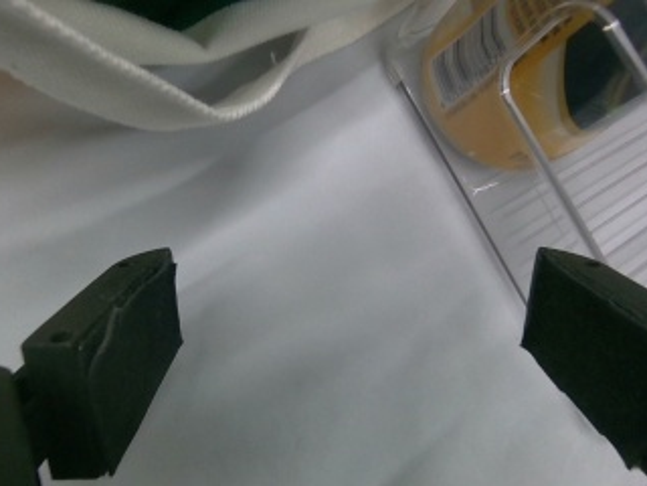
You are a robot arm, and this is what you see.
Query: Find a bottle. Give the pixel, then the depth in centimeters. If it isn't there, say skip.
Result: column 492, row 92, 12.3 cm
Query: Checking: how far is point column 350, row 27 from point column 387, row 132? [centimeters]
Result: 3.6 cm
